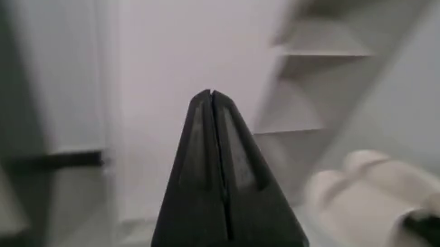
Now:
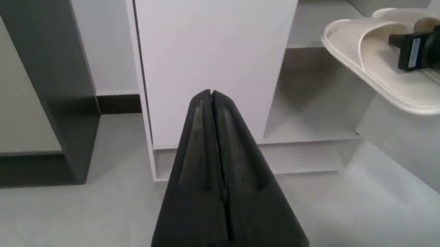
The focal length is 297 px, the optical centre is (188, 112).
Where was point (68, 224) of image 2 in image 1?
out of view
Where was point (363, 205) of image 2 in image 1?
out of view
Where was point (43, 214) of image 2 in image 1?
out of view
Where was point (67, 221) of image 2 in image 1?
out of view
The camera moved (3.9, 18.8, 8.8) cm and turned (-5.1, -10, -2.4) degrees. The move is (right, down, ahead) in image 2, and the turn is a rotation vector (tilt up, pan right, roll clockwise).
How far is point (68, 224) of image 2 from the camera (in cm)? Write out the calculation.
Same point in image 1: out of view, so can't triangulate
Estimated depth ≈ 68.8 cm
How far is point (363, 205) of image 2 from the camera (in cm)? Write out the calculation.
Same point in image 1: out of view, so can't triangulate
Estimated depth ≈ 74.1 cm
